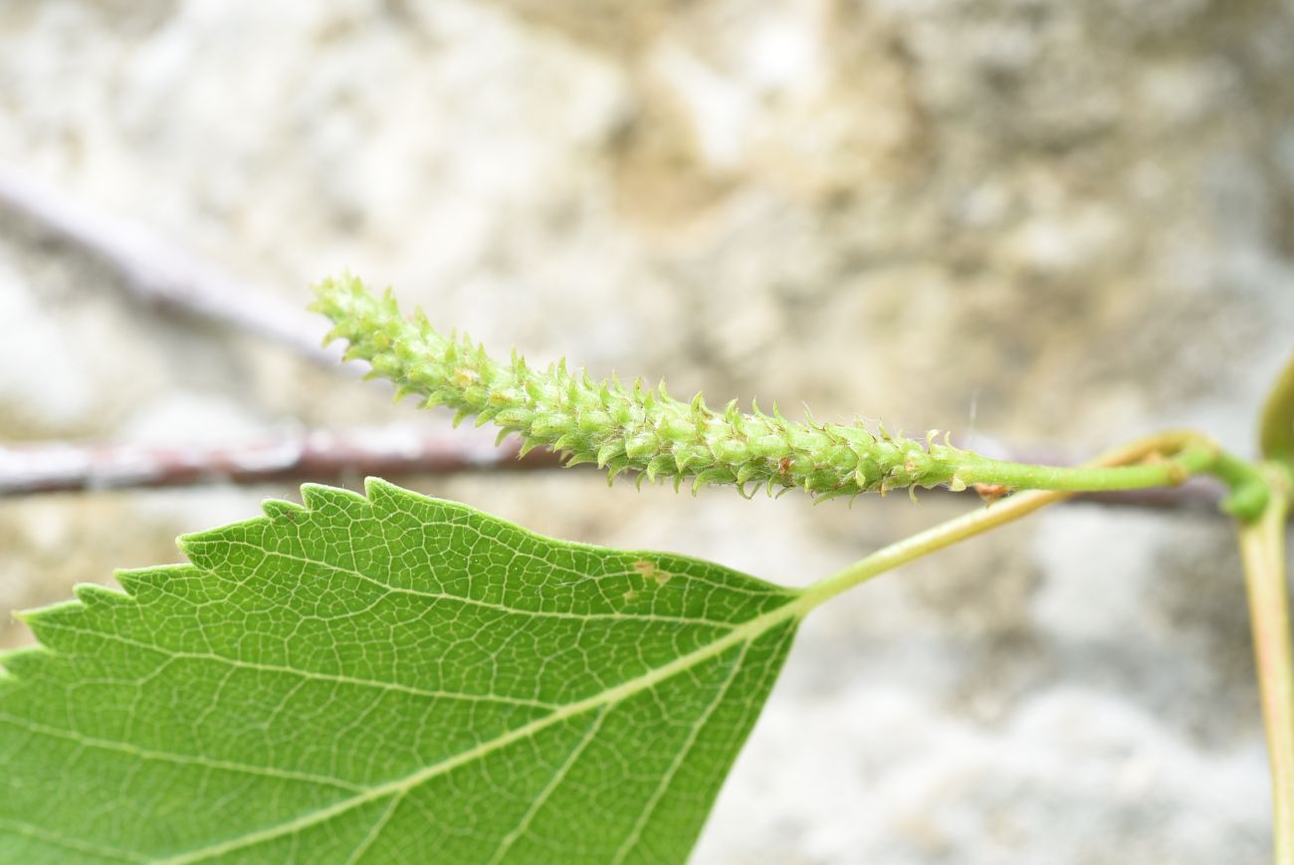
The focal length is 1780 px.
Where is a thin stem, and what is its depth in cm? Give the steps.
Position in the image: (981, 522)
Edge pixels: (806, 596), (1183, 433)
Apparent span = sqrt((1183 - 806)^2 + (596 - 433)^2) = 411 px
True span: about 1.4 cm
Depth = focal length * true span / apparent span = 1780 * 1.4 / 411 = 6.1 cm
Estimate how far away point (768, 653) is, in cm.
6.5
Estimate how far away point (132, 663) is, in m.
0.061
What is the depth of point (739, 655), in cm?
6.4
